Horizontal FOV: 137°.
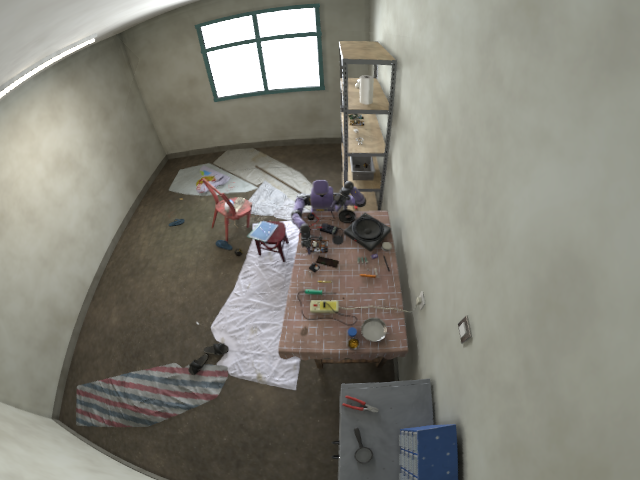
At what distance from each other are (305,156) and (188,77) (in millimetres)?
2232

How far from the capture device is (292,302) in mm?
1642

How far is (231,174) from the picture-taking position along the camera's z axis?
3.77 m

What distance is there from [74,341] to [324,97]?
184.36 inches

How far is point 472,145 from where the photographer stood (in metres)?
0.79

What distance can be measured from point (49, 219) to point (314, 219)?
2968 millimetres

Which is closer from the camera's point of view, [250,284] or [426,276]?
[426,276]

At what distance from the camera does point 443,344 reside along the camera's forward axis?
41.71 inches

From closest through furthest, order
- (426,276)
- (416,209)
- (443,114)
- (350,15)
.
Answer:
(443,114) → (426,276) → (416,209) → (350,15)

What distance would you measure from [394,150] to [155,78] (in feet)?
12.37

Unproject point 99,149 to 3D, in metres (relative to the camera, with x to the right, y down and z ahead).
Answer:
(-2.966, -1.217, 2.591)

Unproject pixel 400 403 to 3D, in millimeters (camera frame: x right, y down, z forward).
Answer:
(387, 785, 1079)

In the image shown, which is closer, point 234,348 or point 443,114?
point 443,114

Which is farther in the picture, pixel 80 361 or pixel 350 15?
pixel 350 15

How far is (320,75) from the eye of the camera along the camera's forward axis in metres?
3.18

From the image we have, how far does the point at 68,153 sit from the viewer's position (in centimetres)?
206.2

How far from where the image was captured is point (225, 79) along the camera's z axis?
323.1cm

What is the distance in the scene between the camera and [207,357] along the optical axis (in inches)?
82.39

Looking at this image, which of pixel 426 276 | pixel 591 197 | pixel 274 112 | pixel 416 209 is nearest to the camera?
pixel 591 197

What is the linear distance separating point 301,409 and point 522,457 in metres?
1.78

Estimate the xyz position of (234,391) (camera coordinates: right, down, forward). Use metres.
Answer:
(-0.720, 1.276, 1.926)

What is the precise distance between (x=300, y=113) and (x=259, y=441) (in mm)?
4059

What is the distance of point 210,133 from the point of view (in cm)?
395.8
